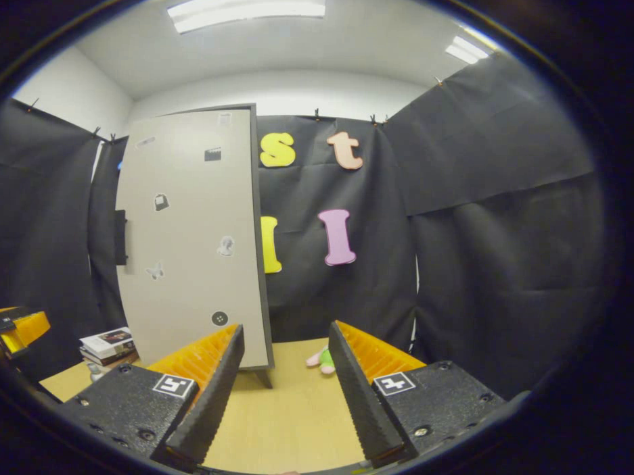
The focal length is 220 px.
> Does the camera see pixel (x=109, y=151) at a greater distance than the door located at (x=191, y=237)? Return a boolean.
True
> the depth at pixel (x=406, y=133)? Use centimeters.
Estimated at 126cm.
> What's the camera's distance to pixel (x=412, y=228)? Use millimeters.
Looks like 1354mm.
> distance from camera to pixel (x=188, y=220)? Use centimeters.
Maybe 45cm.
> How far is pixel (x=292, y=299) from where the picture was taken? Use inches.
Roughly 46in from the viewpoint.
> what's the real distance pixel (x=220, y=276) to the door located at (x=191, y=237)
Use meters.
About 0.13m.
